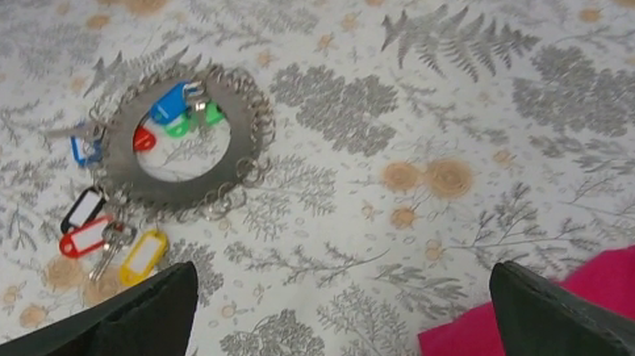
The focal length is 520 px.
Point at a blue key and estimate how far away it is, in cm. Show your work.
Pixel: (168, 107)
Endpoints: (155, 121), (183, 95)
Apparent size = √((183 - 155)² + (121 - 95)²) = 38 px
Real size ≈ 3.4 cm
Depth = focal length · real size / apparent size = 520 · 3.4 / 38 = 46.5 cm
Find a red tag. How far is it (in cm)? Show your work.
Pixel: (84, 241)
Endpoints: (61, 251), (103, 230)
Apparent size = √((103 - 61)² + (251 - 230)²) = 47 px
Real size ≈ 3.6 cm
Depth = focal length · real size / apparent size = 520 · 3.6 / 47 = 39.8 cm
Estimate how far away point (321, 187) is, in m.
0.436
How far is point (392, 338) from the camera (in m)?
0.379
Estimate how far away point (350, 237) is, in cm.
41.5
